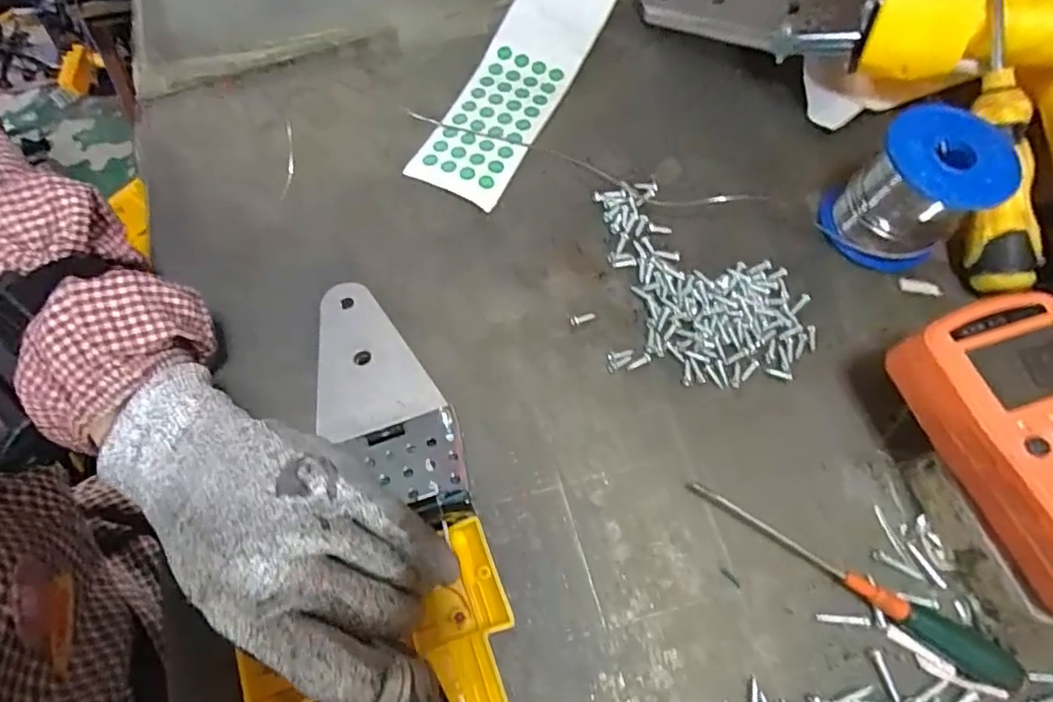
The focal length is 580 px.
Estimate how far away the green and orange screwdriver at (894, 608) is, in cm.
26.6
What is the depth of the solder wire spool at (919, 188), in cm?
31.7
